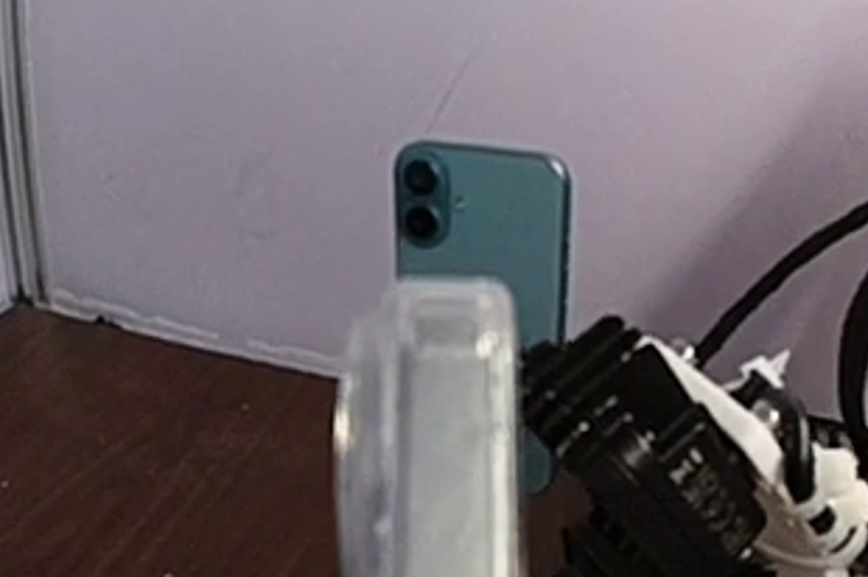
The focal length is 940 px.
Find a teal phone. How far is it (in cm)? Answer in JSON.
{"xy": [474, 211], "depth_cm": 35.6}
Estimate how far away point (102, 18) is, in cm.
75.3
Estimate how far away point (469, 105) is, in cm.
69.0
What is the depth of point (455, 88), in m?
0.69
